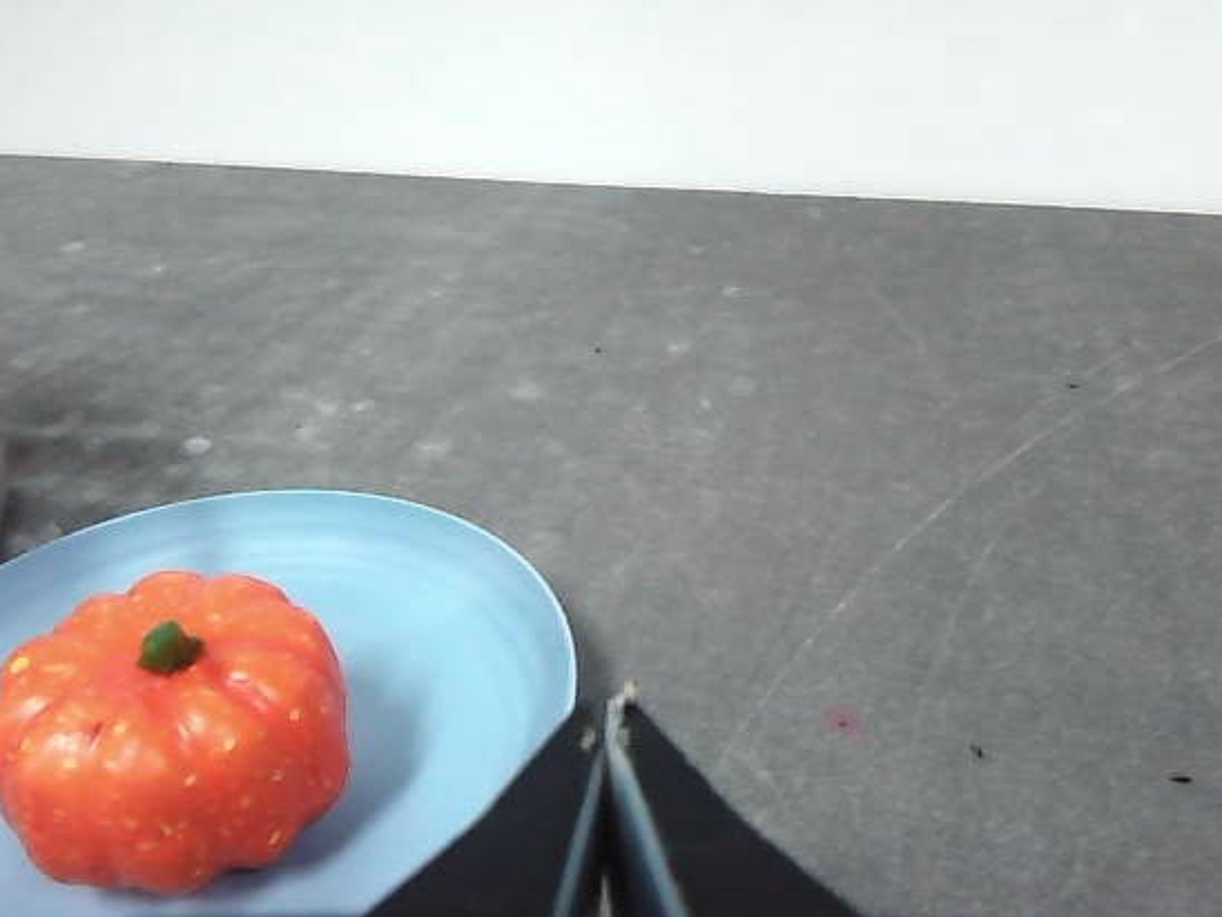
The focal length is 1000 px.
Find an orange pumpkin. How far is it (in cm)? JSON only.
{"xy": [166, 735], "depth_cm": 22.0}
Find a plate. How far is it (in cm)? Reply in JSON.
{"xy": [451, 636], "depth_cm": 32.1}
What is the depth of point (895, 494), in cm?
39.3
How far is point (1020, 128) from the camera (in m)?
0.677
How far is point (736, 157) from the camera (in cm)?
73.0
